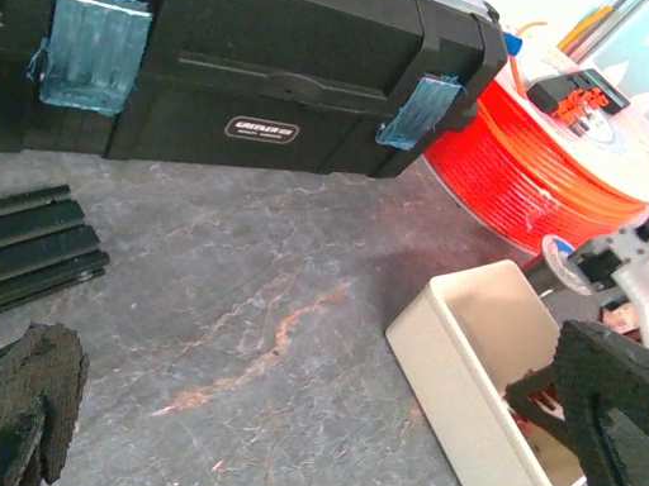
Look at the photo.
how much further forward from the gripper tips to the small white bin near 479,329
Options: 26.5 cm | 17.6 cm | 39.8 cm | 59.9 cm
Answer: 26.5 cm
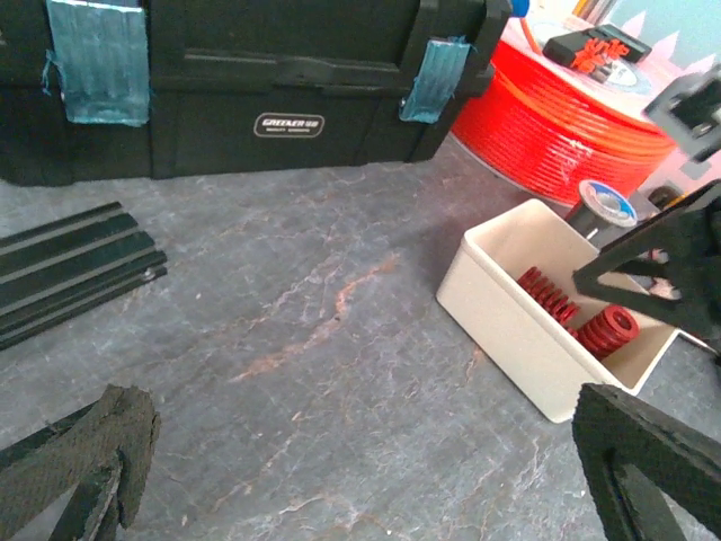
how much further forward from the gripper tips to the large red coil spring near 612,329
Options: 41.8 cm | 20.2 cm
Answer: 20.2 cm
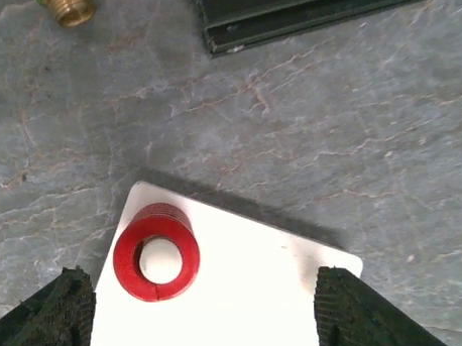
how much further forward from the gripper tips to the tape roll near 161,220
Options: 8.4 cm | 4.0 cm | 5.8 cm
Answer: 4.0 cm
